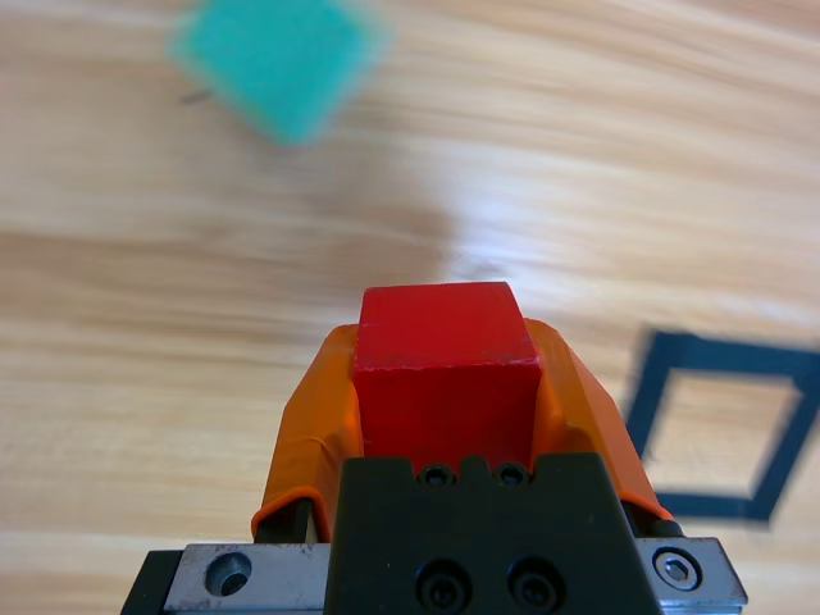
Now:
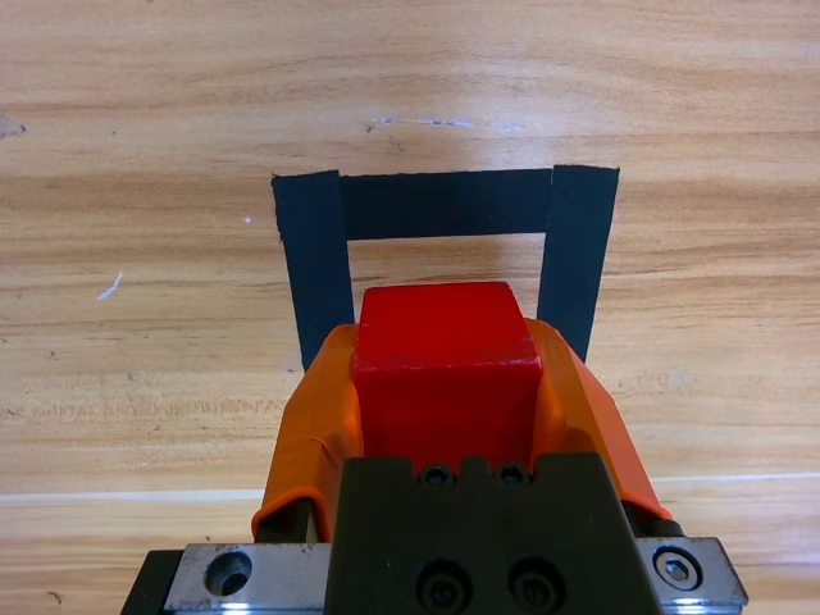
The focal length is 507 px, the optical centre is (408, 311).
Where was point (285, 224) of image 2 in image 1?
[646, 361]
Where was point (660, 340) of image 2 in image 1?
out of view
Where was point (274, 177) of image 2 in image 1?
[654, 330]
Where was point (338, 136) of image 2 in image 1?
[704, 311]
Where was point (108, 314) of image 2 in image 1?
hidden
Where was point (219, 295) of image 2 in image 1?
hidden
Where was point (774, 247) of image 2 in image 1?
out of view
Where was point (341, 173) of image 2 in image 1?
[696, 334]
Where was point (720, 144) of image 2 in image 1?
out of view
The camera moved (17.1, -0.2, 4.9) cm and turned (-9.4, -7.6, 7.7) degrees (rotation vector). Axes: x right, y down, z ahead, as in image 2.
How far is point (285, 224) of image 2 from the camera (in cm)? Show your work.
Match in image 1: (646, 361)
Lens distortion: small
Corrected for the turn = (646, 361) rotated by (9.4, 7.6, -7.7) degrees = (734, 239)
Shift in x = 734 - 285 = 449 px
Pixels from centre = 734 - 408 = 326 px
Depth = (focal length · move right - pixels from centre · move ahead) / shift = (507 · 17.1 - 326 · 4.9) / 449 = (8669.7 - 1597.4) / 449 = 7072.3 / 449 = 15.8 cm
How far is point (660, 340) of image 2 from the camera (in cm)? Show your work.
Match in image 1: out of view, so can't triangulate
Depth ≈ 17.8 cm
